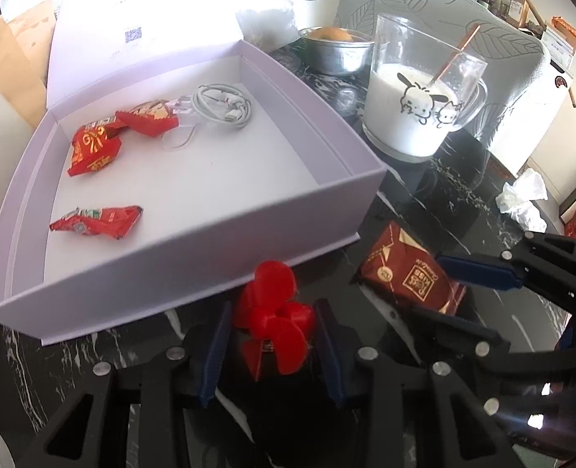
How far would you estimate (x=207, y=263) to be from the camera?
0.339ft

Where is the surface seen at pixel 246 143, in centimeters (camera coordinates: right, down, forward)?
(-3.2, -7.2, 19.0)

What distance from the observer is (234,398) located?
0.339ft

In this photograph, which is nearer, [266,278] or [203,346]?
[203,346]

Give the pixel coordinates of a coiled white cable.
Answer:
(223, 105)

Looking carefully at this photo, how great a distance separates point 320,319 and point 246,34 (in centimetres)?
35.5

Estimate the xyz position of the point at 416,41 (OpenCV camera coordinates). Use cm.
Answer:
(8.0, -11.6, 10.6)

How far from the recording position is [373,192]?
11.5 cm

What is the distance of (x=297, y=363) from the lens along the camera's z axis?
90 millimetres

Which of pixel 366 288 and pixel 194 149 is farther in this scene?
pixel 194 149

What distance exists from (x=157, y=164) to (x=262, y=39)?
0.258 metres

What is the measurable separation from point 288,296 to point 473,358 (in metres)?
0.094

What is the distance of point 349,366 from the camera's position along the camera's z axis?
7.5cm

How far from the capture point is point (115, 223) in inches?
5.16

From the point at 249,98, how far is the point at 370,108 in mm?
121

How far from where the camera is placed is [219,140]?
19.2 centimetres

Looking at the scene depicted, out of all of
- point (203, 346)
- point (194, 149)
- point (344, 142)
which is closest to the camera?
point (203, 346)

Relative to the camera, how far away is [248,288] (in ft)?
0.363
